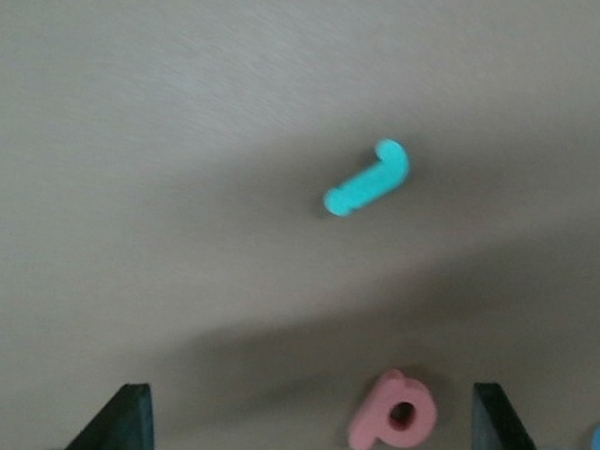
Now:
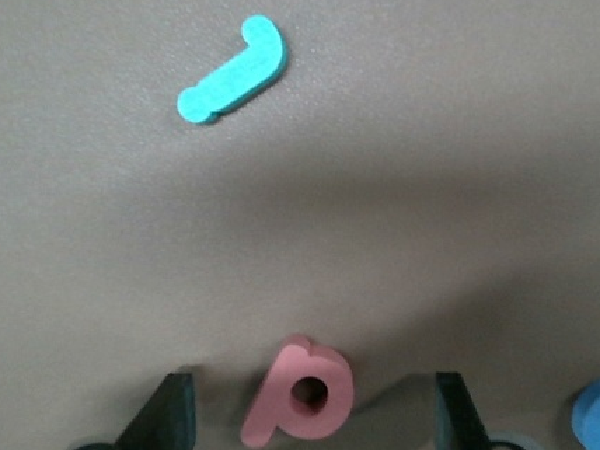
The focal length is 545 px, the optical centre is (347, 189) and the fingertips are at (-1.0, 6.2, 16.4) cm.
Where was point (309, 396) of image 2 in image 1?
[400, 416]
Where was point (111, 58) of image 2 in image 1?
[275, 163]
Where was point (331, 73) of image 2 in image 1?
[443, 182]
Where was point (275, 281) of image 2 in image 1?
[382, 329]
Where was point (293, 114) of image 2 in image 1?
[411, 209]
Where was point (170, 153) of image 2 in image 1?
[314, 233]
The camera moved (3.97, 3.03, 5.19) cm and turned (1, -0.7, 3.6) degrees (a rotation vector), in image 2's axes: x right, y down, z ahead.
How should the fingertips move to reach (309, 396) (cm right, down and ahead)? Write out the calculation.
In image 1: (400, 416)
Lens distortion: small
Without the rotation = (400, 416) rotated by (-1, 0.7, -3.6) degrees = (422, 424)
Disparity in x = 422 - 309 = 113 px
Pixels from centre = 422 - 347 = 75 px
Depth = (focal length · move right - pixels from centre · move ahead) / disparity = (545 · 3.97 - 75 · 5.19) / 113 = (2163.65 - 389.25) / 113 = 1774.4 / 113 = 15.7 cm
Right of the camera = (x - centre x) · depth / focal length = (309 - 347) · 15.7 / 545 = -1.1 cm
Down from the camera = (y - centre y) · depth / focal length = (396 - 189) · 15.7 / 545 = 6.0 cm
From the fingertips = (right, down, depth) - fingertips = (-1.1, 6.0, 15.7) - (-1.0, 6.2, 16.4) = (-0.1, -0.2, -0.7) cm
Between the fingers? yes
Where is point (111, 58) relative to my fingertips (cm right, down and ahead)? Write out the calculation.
In image 1: (275, 163)
Lens distortion: small
Without the rotation = (275, 163) rotated by (-1, 0.7, -3.6) degrees = (281, 177)
Disparity in x = 281 - 111 = 170 px
Pixels from centre = 281 - 347 = -66 px
Depth = (focal length · move right - pixels from centre · move ahead) / disparity = (545 · 3.97 - (-66) · 5.19) / 170 = (2163.65 - (-342.54)) / 170 = 2506.19 / 170 = 14.7 cm
Right of the camera = (x - centre x) · depth / focal length = (111 - 347) · 14.7 / 545 = -6.4 cm
Down from the camera = (y - centre y) · depth / focal length = (58 - 189) · 14.7 / 545 = -3.5 cm
From the fingertips = (right, down, depth) - fingertips = (-6.4, -3.5, 14.7) - (-1.0, 6.2, 16.4) = (-5.4, -9.7, -1.7) cm
Between the fingers? no
